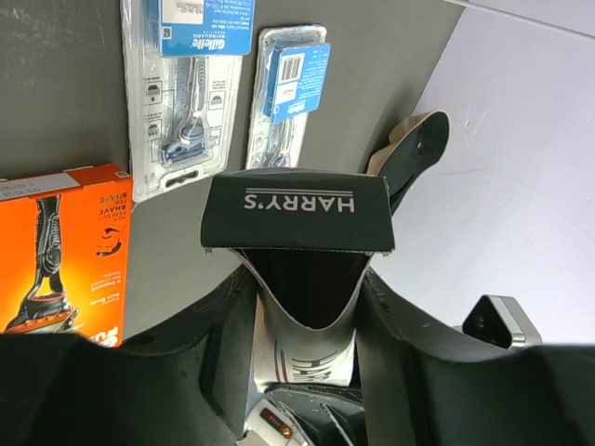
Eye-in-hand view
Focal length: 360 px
gripper lateral delta to the box at [65, 222]: left by 0.149 meters
the box at [65, 222] along-axis offset from fingertips: 0.062 meters
